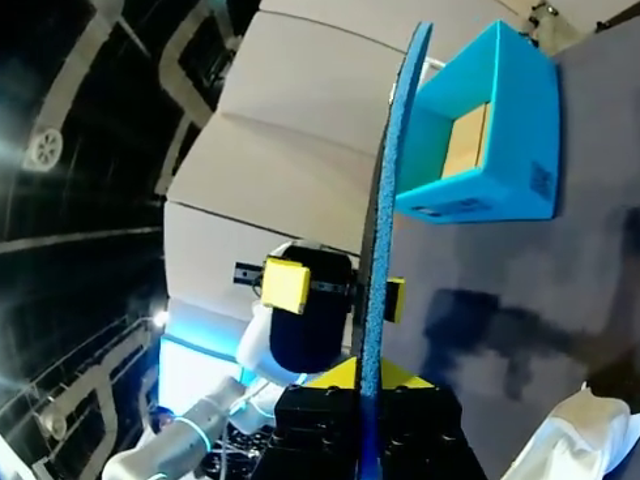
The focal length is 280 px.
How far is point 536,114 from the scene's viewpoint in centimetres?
26.0

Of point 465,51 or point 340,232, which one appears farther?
point 340,232

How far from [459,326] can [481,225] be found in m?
0.188

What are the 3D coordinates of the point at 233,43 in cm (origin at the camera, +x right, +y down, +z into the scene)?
(-199.5, -403.3, 443.7)

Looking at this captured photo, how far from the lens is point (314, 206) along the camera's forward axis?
164.1cm

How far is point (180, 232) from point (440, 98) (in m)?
1.578

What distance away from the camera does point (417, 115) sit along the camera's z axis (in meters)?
0.612

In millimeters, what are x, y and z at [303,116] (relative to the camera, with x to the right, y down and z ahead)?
(-136, -834, 1739)

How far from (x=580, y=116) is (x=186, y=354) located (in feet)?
7.319

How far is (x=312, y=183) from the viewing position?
1682 mm

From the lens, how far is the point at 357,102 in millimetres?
1684

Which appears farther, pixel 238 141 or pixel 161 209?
pixel 161 209

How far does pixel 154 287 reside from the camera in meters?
5.106

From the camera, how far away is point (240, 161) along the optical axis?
5.379 ft

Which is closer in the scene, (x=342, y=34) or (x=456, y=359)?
(x=456, y=359)

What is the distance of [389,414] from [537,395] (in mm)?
295

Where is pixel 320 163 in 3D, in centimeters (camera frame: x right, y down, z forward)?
(-0.6, -49.3, 173.5)

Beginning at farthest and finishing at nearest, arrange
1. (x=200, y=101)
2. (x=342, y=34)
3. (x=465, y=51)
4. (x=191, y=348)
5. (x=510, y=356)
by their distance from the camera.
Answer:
(x=200, y=101) → (x=191, y=348) → (x=342, y=34) → (x=465, y=51) → (x=510, y=356)

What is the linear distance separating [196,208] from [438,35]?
6.311 feet

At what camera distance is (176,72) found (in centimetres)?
375.3

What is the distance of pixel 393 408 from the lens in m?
0.072

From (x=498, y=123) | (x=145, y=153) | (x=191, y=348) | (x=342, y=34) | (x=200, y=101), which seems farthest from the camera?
(x=200, y=101)

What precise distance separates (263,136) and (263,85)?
37.2cm
